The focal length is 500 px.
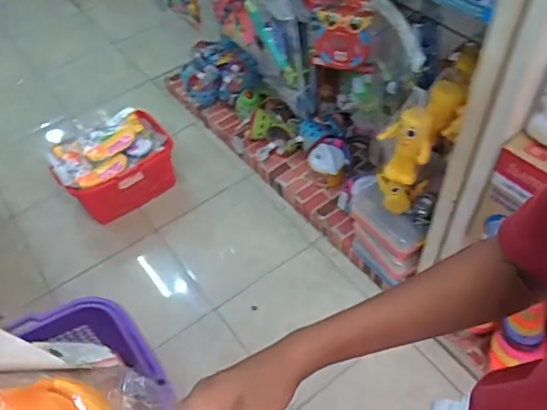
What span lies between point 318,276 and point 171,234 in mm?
499

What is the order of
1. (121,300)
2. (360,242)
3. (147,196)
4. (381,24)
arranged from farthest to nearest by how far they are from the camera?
(147,196)
(121,300)
(360,242)
(381,24)

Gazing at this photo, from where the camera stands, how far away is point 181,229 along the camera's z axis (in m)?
1.681

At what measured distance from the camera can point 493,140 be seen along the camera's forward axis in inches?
36.22

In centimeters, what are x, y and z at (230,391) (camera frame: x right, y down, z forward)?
(-3.3, 14.6, 39.5)

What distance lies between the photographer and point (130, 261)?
1.662m

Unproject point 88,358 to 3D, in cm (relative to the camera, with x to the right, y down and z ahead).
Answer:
(-14.9, 12.4, 40.7)

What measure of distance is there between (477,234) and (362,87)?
0.507m

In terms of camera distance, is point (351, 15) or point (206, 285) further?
point (206, 285)

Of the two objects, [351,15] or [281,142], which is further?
[281,142]

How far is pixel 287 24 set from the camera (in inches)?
48.32

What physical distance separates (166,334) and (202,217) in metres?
0.400

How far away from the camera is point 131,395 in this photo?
38.2 centimetres

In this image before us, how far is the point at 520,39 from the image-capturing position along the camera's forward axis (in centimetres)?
77.1

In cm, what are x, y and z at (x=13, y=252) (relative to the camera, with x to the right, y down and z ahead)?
(-86.8, 16.0, 168.8)

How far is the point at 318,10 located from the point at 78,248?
1.174m

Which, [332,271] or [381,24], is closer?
[381,24]

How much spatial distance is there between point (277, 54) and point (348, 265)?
690 millimetres

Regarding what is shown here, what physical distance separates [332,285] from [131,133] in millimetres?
837

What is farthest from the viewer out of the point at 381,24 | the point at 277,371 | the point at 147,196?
the point at 147,196

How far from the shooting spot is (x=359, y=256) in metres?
1.538

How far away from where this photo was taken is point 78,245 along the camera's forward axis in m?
1.796

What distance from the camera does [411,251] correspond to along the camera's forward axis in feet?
4.327
